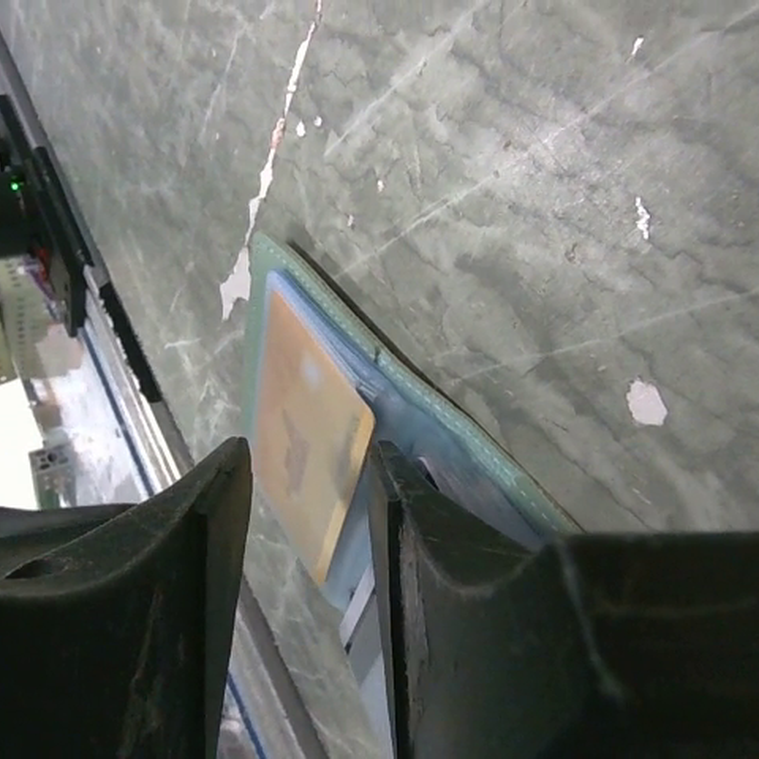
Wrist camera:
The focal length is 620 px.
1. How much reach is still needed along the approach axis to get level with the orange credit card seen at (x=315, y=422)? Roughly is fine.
0.02 m
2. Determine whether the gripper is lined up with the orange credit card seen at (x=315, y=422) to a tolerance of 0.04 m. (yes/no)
Yes
